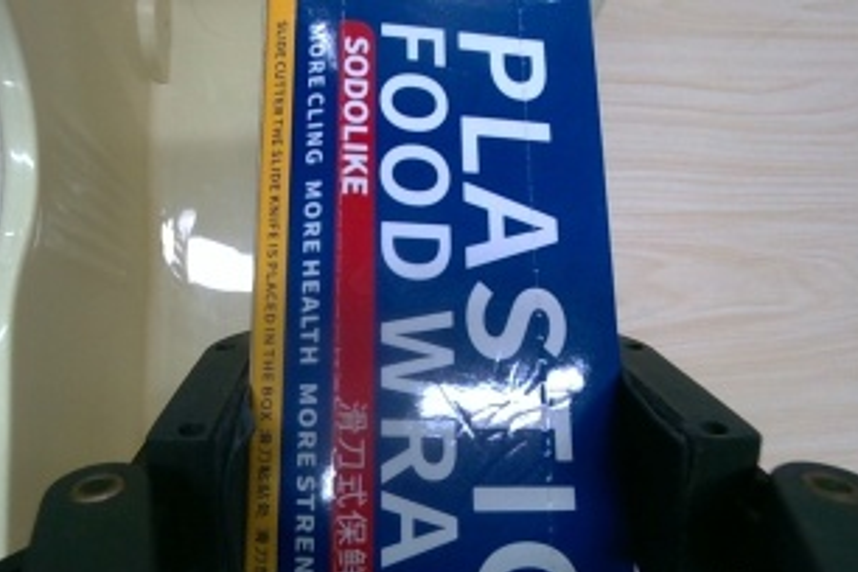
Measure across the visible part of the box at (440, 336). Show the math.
Physical size ≈ 5.6 cm
Endpoints: (253, 336), (615, 336)
Apparent size = 615 − 253 = 362 px
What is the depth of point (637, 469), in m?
0.086
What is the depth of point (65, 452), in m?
0.207
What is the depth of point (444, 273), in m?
0.094
